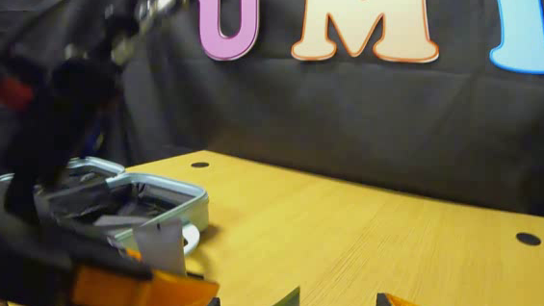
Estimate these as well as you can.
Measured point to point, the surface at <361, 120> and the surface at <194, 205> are 0.458 meters apart.
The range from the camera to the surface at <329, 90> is 0.746 meters.
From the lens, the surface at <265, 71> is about 0.822 meters away.
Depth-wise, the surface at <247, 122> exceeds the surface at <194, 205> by 0.406 meters.
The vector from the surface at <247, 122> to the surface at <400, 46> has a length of 0.479 meters.
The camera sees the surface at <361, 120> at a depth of 0.722 meters.
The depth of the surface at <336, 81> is 0.732 meters.
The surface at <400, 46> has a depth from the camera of 0.639 meters.
